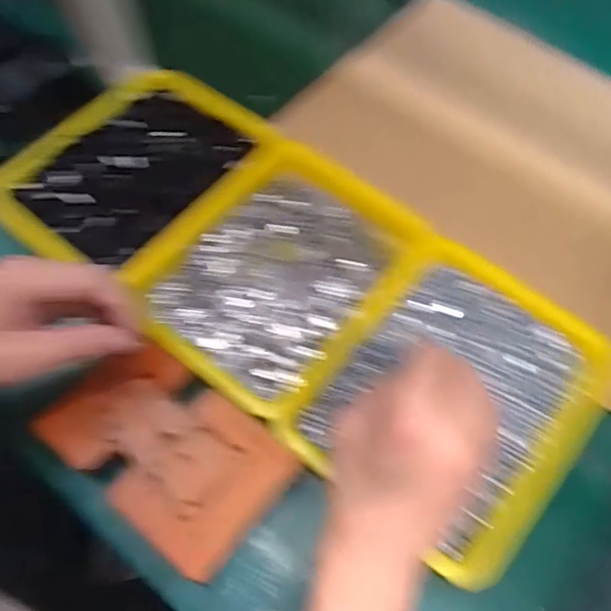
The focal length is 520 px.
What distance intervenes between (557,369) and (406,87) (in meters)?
0.389

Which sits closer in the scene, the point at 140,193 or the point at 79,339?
the point at 79,339

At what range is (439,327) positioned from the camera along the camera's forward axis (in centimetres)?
41.5

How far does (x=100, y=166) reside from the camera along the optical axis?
49.6 centimetres

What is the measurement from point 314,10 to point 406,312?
75.2 centimetres

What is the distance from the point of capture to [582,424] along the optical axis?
36.7cm

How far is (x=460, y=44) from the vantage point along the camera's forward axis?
23.60 inches

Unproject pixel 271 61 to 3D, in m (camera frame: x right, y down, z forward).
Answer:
(-0.066, -0.494, 1.088)

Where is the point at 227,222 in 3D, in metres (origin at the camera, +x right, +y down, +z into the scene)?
(-0.067, -0.073, 0.469)

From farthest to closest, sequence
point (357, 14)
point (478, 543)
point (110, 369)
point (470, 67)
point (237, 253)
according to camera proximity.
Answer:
point (357, 14) → point (470, 67) → point (237, 253) → point (110, 369) → point (478, 543)

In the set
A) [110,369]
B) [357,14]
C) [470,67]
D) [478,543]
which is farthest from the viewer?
[357,14]

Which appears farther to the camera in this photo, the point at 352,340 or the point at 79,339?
the point at 352,340

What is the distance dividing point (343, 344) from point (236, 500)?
13.9cm

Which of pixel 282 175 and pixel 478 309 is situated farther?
pixel 282 175

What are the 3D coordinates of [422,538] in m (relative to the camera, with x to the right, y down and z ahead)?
(0.063, 0.125, 0.272)

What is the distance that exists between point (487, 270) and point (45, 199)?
1.270 feet

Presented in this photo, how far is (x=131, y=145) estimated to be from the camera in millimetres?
507

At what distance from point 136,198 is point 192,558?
308 millimetres

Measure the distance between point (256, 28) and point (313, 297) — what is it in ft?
2.465

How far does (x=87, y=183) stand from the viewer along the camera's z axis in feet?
1.592

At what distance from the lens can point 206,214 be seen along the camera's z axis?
46.1cm

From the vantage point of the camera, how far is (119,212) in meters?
0.475

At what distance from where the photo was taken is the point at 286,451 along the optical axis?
361 millimetres
